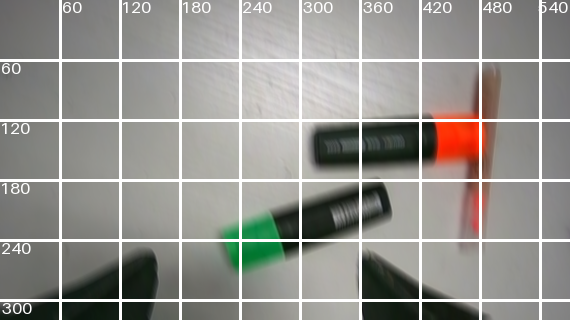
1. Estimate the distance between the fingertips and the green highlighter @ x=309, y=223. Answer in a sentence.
The gap between the jaw tips and the green highlighter @ x=309, y=223 is about 3.8 in.
